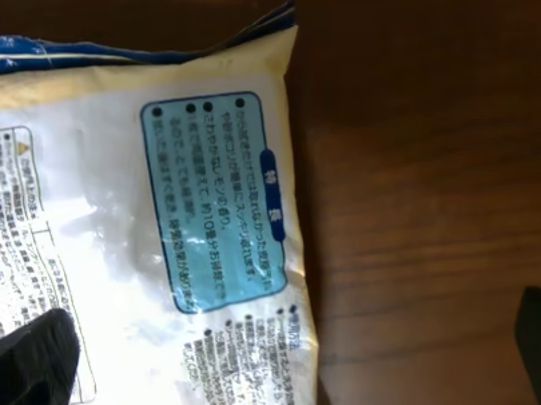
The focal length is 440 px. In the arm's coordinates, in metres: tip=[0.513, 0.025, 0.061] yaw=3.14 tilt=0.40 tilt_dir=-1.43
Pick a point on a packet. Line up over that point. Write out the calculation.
Packet: at (92, 166)
Spot straight below the gripper: (291, 286)
Gap right in the image ≈ -0.057 m
Gap up in the image ≈ 0.038 m
Image right, in the arm's axes = (cos(yaw), sin(yaw)) = (cos(3.14), sin(3.14)) = (-1.000, 0.002)
Image up, in the arm's axes = (-sin(yaw), cos(yaw)) = (-0.002, -1.000)
Move = gap right * image right + gap up * image up = -0.057 * (-1.000, 0.002) + 0.038 * (-0.002, -1.000) = (0.057, -0.038) m
Goal = tip + move = (0.513, 0.025) + (0.057, -0.038) = (0.570, -0.013) m
Length of the move = sqrt(0.057^2 + (-0.038)^2) = 0.069 m
Already lined up (within 0.02 m)? 0.069 >= 0.02, so no
